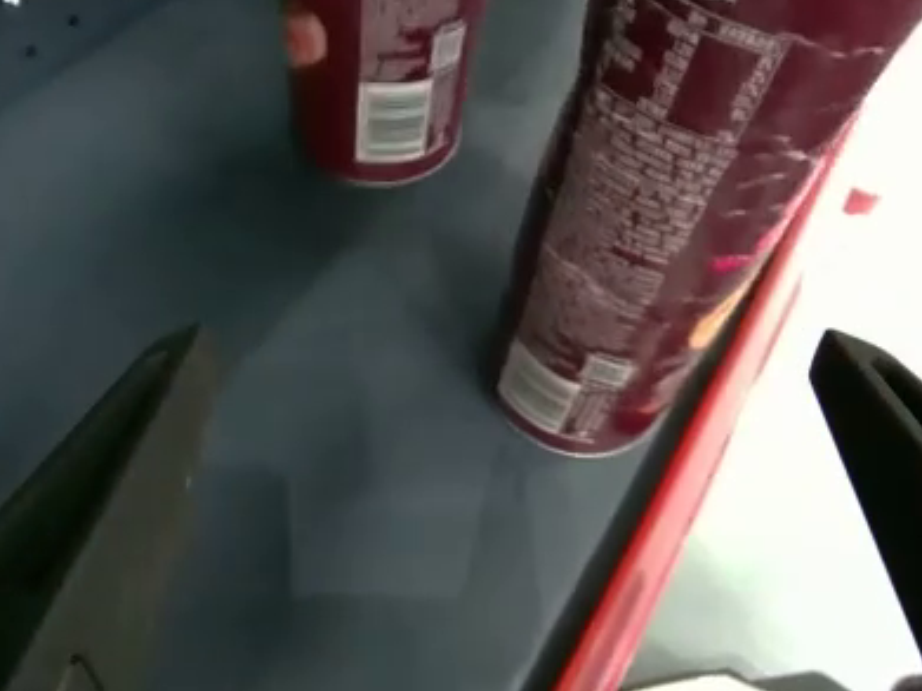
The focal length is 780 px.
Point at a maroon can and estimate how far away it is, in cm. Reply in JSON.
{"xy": [741, 41], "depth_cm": 13.2}
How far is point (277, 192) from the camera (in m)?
0.307
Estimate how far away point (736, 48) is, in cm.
13.3
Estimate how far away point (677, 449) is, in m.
0.269
